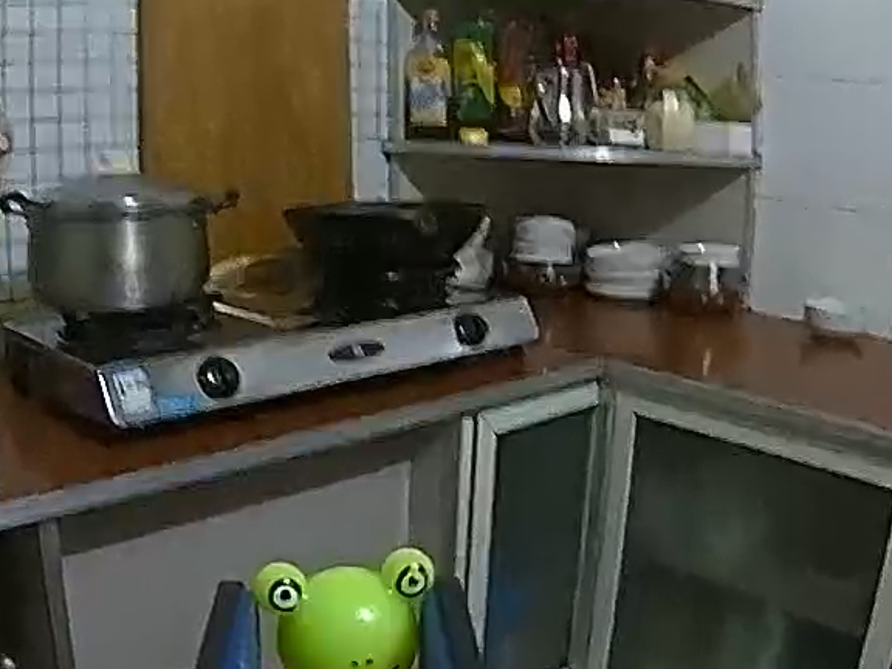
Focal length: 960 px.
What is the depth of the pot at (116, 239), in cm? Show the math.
True size ~ 17.3 cm
Opposite edges: (116, 175), (128, 313)
Size in the image = sqrt((128 - 116)**2 + (313 - 175)**2) = 139 px
Distance = focal length * true size / size in the image = 960 * 17.3 / 139 = 119.5 cm
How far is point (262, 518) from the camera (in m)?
1.17
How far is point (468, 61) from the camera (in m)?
1.73
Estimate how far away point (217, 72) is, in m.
1.56
